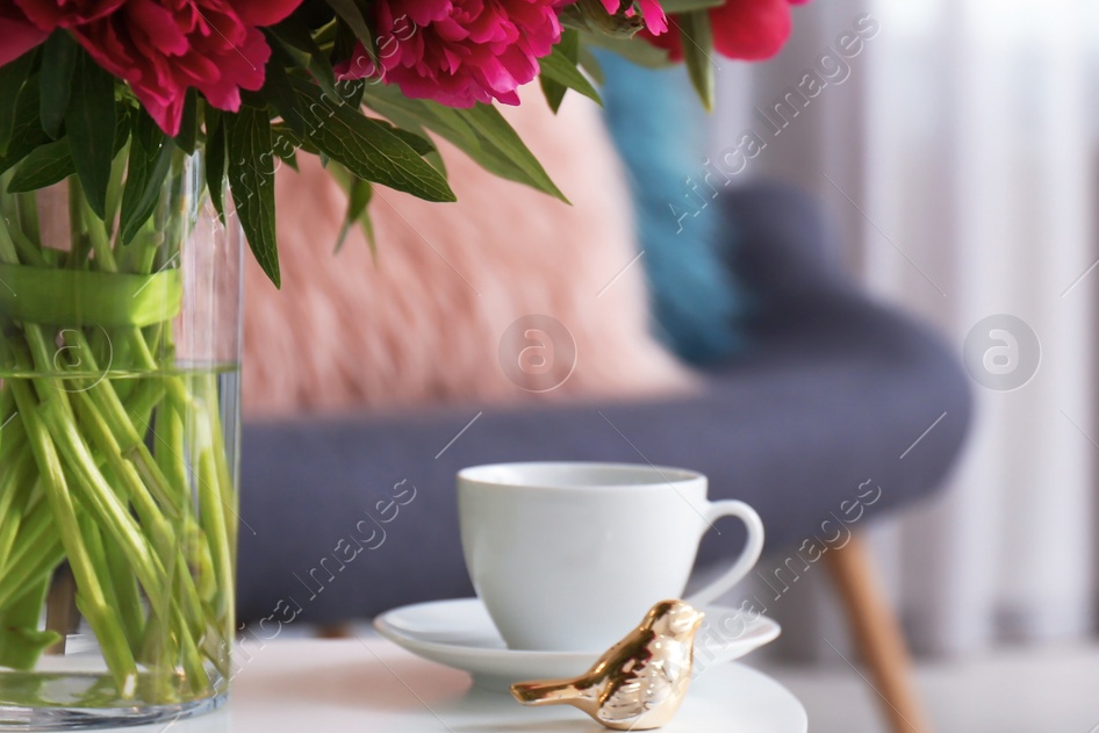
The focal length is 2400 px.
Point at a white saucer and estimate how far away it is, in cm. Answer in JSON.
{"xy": [500, 663], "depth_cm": 94.9}
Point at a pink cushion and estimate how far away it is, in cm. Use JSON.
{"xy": [459, 286], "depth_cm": 182.3}
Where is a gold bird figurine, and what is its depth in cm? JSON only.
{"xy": [631, 673], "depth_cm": 90.4}
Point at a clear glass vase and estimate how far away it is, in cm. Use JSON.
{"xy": [59, 444], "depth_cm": 86.1}
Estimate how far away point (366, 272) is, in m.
1.794
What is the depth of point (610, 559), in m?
0.963
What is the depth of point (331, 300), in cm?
177.2
